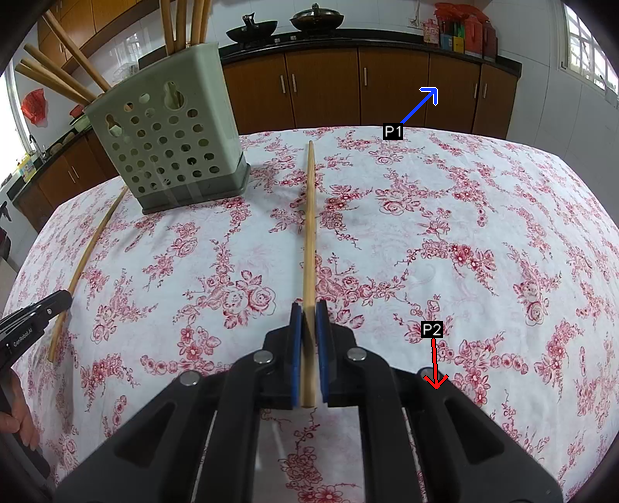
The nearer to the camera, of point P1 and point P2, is point P2.
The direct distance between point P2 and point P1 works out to 1527 millimeters.
